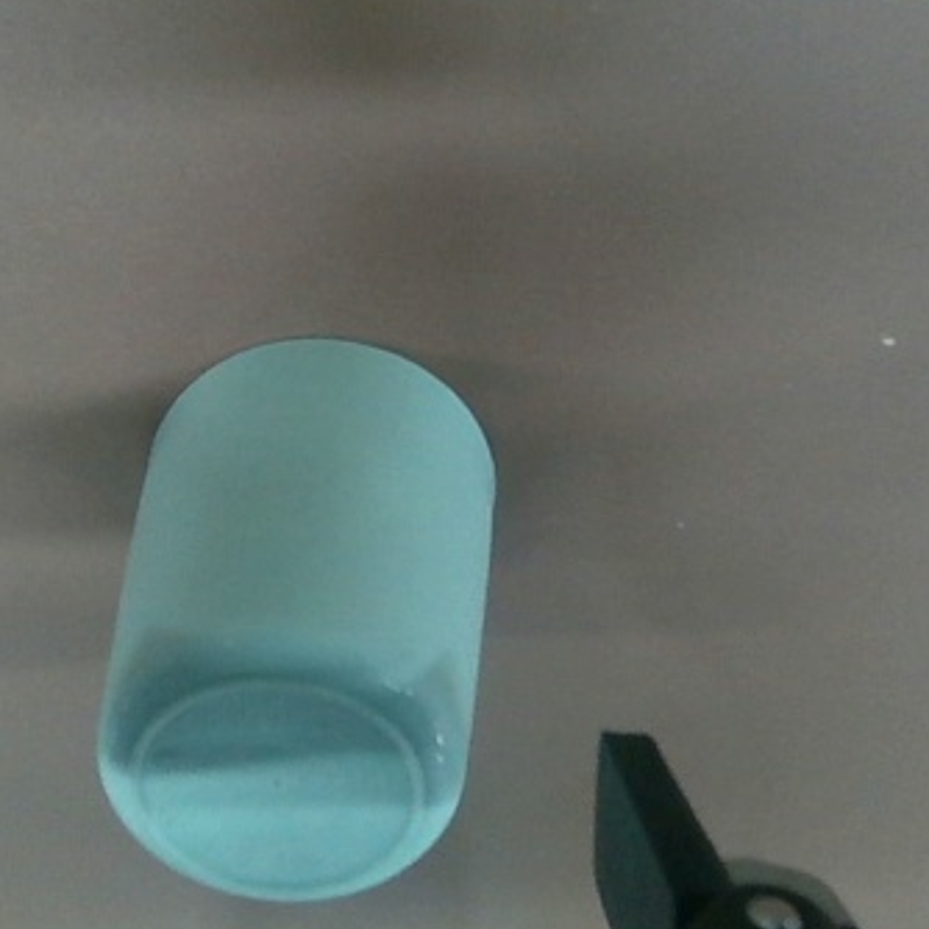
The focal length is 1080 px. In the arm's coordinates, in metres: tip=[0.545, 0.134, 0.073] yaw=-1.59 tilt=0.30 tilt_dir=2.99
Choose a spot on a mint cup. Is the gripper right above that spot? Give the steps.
Mint cup: pixel (301, 627)
Where the gripper would land: (292, 757)
Offset right in the picture ≈ 0.002 m
Offset up in the picture ≈ 0.025 m
Picture right, in the arm's axes = (cos(yaw), sin(yaw)) = (cos(-1.59), sin(-1.59)) = (-0.019, -1.000)
Picture up, in the arm's axes = (-sin(yaw), cos(yaw)) = (1.000, -0.019)
Move = offset right × picture right + offset up × picture up = 0.002 × (-0.019, -1.000) + 0.025 × (1.000, -0.019) = (0.025, -0.002) m
New position = tip + move = (0.545, 0.134) + (0.025, -0.002) = (0.570, 0.132) m
Distance to move = √(0.025² + (-0.002)²) = 0.025 m
Lined up (within 0.02 m)? 0.025 ≥ 0.02, so no
